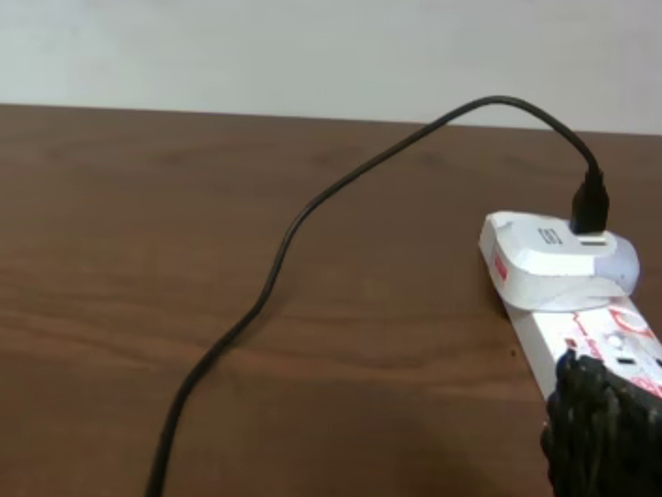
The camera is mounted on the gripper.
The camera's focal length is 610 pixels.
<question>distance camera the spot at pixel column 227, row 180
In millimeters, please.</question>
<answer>Depth: 496 millimeters.</answer>
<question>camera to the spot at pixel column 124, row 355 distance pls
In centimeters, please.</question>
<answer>Somewhere near 32.6 centimeters.</answer>
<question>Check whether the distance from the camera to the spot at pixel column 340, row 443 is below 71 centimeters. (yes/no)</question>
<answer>yes</answer>
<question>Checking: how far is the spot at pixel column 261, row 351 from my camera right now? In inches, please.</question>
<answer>The spot at pixel column 261, row 351 sits about 13.4 inches away.</answer>
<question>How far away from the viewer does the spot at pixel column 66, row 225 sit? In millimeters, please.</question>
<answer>424 millimeters.</answer>
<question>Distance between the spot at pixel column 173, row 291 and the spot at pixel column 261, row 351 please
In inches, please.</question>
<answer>About 2.9 inches apart.</answer>
